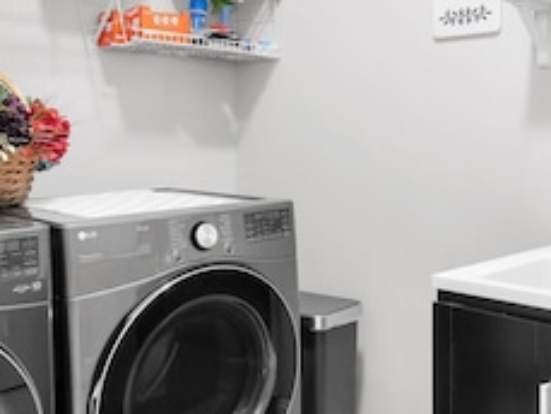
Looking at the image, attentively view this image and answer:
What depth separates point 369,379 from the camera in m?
2.56

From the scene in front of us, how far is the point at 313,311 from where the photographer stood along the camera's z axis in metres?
2.36

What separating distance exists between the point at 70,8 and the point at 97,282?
120 centimetres

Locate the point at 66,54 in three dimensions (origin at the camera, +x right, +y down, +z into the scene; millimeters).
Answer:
(-687, -522, 2544)

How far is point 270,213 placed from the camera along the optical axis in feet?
6.69

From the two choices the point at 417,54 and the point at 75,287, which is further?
the point at 417,54

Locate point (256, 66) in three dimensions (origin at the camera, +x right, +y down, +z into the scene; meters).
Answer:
(-0.06, -0.56, 2.88)

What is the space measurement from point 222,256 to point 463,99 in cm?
87

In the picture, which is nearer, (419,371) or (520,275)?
(520,275)

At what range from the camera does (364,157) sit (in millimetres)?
2488

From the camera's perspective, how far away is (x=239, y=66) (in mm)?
2954

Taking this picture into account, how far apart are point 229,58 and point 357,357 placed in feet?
4.07

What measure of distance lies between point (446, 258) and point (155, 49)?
1.25m

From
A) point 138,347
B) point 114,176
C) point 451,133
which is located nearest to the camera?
point 138,347

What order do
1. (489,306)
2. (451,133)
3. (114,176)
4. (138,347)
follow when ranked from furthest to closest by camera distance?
1. (114,176)
2. (451,133)
3. (138,347)
4. (489,306)

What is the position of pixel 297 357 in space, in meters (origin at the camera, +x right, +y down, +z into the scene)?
(0.07, 0.42, 2.13)

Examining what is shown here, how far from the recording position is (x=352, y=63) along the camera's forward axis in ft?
8.15

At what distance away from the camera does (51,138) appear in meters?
1.93

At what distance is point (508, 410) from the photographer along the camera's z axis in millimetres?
1502

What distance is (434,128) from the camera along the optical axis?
7.39 ft

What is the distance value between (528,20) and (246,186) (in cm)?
141

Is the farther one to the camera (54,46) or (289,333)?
(54,46)

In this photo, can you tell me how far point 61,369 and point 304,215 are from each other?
1.19 meters
